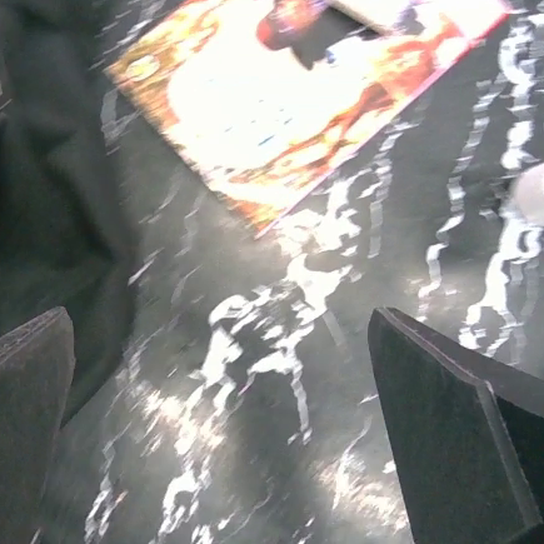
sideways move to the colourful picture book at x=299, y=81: right 44 millimeters
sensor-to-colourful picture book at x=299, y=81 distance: 311 millimeters
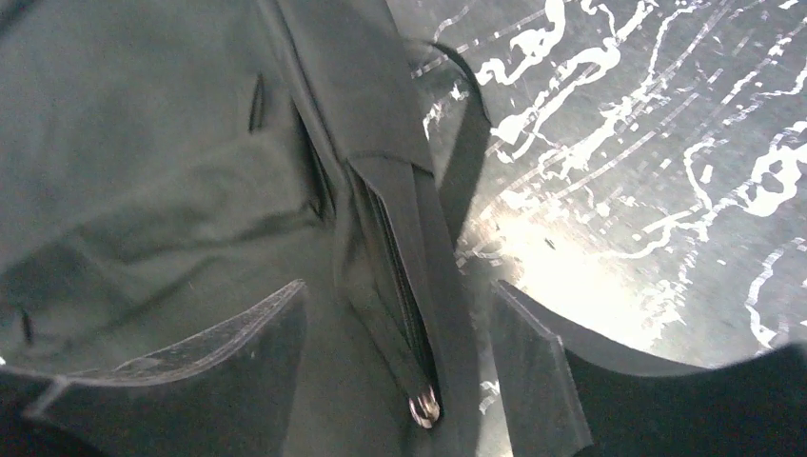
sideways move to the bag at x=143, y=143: left 139 millimeters
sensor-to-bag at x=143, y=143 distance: 223 millimeters
